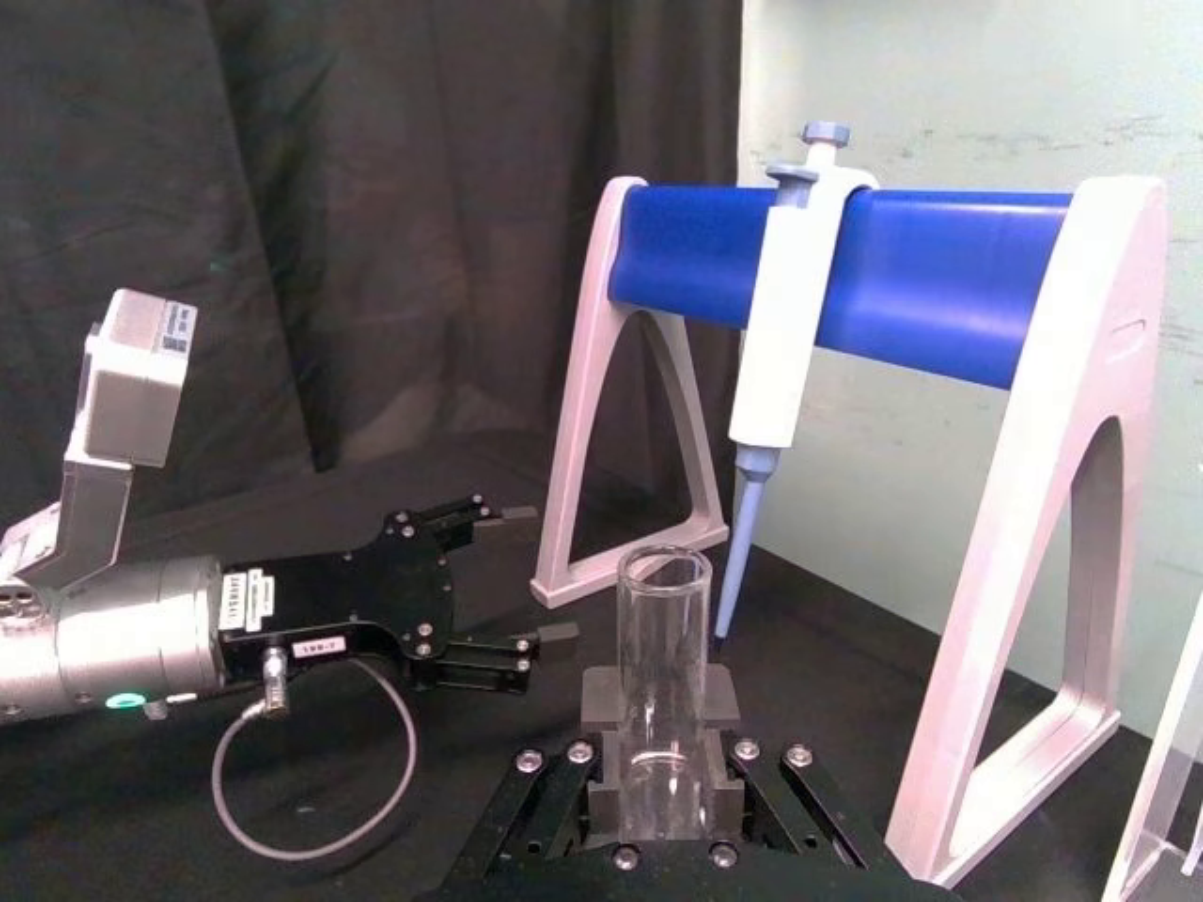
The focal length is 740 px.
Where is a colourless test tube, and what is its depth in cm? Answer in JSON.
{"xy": [666, 788], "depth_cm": 13.9}
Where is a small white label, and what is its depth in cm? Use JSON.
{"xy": [320, 647], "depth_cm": 31.6}
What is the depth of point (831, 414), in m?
0.861
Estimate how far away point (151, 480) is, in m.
0.659
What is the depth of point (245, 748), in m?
0.394
